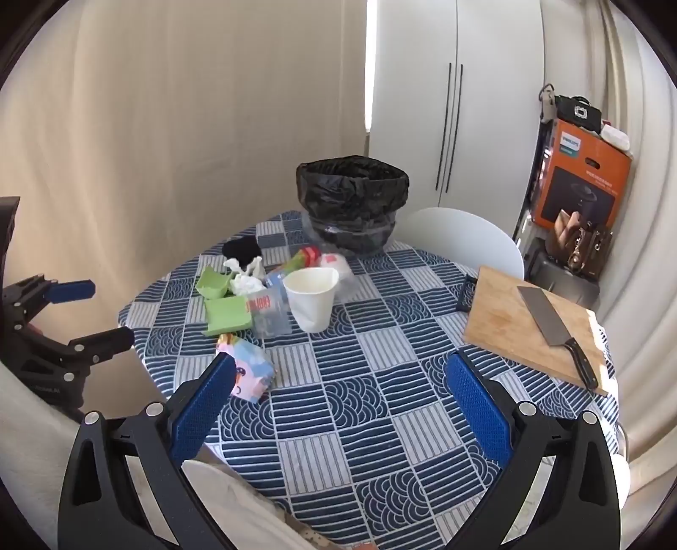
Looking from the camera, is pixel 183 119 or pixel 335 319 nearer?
pixel 335 319

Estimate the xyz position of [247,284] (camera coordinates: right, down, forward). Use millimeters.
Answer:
(-164, 7, 457)

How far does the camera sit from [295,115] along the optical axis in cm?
89.6

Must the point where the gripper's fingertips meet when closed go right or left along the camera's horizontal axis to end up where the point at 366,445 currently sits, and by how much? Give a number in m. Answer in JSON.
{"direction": "right", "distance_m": 0.034}

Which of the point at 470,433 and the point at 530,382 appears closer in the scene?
the point at 470,433

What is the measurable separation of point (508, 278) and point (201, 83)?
97.1 cm

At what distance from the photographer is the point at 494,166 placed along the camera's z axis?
44.61 inches

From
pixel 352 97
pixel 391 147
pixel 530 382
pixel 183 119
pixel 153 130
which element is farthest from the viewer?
pixel 391 147

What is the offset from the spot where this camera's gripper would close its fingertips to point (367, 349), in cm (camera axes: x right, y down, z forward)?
(4.5, 6.7, 25.7)

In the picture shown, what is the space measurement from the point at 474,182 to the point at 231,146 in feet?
4.072

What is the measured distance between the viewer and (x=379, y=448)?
0.262 m

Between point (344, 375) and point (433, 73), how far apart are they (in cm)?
151.4

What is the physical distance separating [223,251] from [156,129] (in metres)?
0.407

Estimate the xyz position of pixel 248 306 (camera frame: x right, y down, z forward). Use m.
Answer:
(-0.127, 0.036, 0.356)

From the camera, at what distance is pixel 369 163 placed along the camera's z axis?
0.628m

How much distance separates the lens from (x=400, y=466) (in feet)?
0.798

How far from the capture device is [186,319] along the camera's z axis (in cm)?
41.9

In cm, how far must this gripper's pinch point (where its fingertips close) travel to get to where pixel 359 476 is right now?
21.4

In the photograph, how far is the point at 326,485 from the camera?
0.225m

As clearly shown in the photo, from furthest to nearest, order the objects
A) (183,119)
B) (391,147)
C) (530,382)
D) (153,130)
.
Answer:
(391,147) → (183,119) → (153,130) → (530,382)

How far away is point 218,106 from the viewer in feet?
1.989

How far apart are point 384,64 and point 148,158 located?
1361mm

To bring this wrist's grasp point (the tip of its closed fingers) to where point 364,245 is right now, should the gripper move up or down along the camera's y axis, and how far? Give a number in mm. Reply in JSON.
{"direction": "up", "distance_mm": 113}

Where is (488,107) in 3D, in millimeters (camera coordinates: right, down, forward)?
(790, -910, 970)

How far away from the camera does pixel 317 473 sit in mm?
236

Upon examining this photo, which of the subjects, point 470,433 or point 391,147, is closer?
point 470,433

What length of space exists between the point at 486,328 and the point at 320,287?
29.4cm
